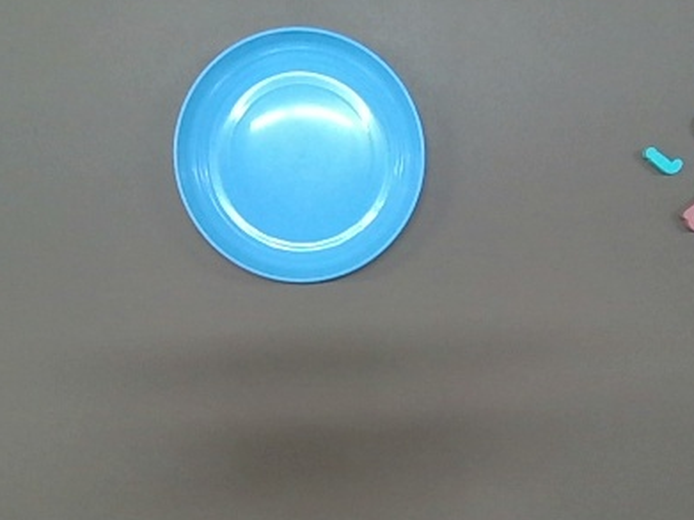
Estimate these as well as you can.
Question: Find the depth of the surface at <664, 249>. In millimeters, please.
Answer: 583 millimeters

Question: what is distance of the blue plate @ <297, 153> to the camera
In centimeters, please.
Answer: 57.0 centimeters

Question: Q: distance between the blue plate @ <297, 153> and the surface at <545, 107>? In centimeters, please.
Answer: 20.7 centimeters

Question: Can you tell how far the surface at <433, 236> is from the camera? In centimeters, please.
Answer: 58.1 centimeters

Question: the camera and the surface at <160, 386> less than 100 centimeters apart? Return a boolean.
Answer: True

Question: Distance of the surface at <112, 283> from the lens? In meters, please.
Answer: 0.584 meters

